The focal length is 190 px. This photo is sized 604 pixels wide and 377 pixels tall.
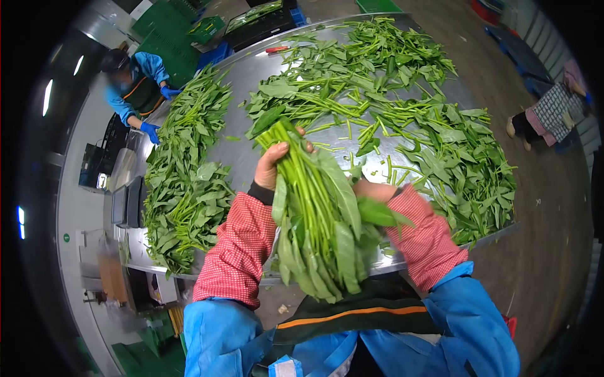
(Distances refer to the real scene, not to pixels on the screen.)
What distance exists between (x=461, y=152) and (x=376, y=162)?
0.262 meters

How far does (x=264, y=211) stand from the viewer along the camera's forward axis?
0.994 ft

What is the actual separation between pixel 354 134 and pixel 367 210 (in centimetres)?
34.8

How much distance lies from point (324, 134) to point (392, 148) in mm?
213

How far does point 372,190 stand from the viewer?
33.3 centimetres

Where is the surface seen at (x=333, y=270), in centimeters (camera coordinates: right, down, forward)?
(3.6, 13.9, 33.7)

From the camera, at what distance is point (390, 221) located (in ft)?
0.913

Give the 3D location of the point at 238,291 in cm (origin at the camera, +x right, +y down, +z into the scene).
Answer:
(-11.8, 14.9, 25.7)

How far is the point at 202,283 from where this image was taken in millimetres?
248

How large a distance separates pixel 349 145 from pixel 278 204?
0.362m

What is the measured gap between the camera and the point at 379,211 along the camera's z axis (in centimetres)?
28.3

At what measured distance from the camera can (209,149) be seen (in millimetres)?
723

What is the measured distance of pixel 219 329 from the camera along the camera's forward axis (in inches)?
7.23

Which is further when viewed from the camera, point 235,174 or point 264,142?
point 235,174

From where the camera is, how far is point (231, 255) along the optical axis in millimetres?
278

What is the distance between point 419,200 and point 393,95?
42.5 cm

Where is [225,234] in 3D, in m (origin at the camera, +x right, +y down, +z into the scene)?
(-0.147, 0.065, 0.292)

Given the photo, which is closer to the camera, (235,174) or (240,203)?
(240,203)

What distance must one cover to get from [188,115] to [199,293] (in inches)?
34.74

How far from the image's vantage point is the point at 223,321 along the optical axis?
0.199 metres
